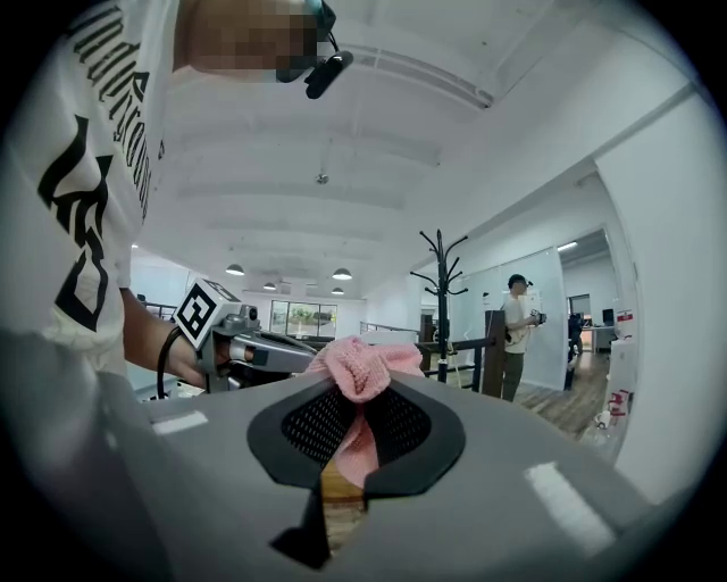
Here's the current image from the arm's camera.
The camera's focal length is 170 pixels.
I'd like to know how much farther point column 309, row 176 is than point column 283, row 154 from where the camera is.
[1] 54 cm
[2] 32 cm
[3] 19 cm
-> 1
depth from camera for point column 414, row 197
[1] 215 cm
[2] 313 cm
-> 2
What depth does the camera see point column 312, row 149 at?
[1] 219 cm
[2] 105 cm
[3] 151 cm
-> 1
Tell me which of point column 411, row 230 and point column 347, row 258 is more distant from the lens.
[1] point column 411, row 230
[2] point column 347, row 258
-> 2
What's the z-distance of point column 303, row 192 from the camera?
[1] 607 cm
[2] 1172 cm
[3] 314 cm
-> 3
